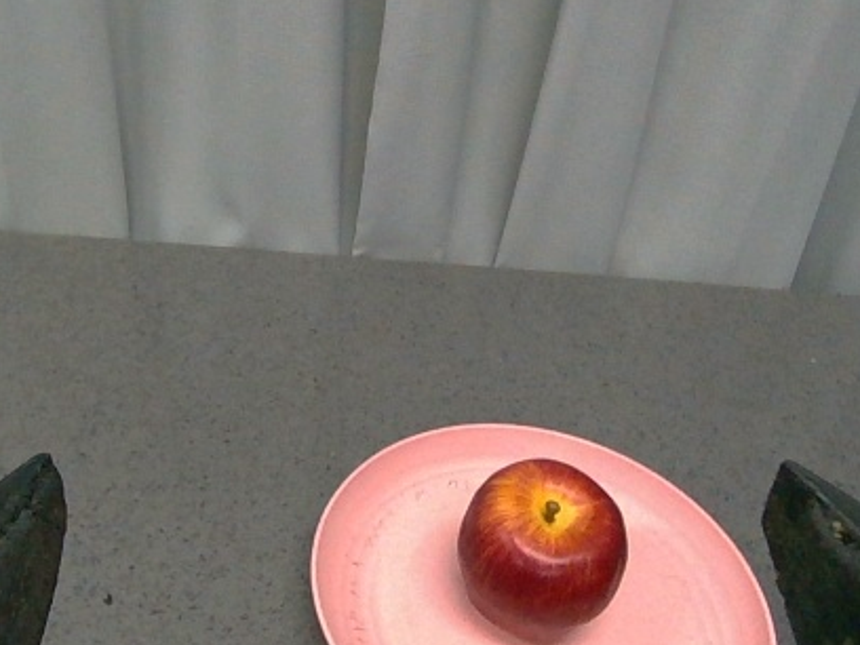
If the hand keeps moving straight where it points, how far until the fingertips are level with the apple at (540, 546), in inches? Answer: 7.9 inches
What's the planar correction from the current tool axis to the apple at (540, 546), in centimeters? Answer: right by 8.5 centimeters; down by 20.6 centimeters
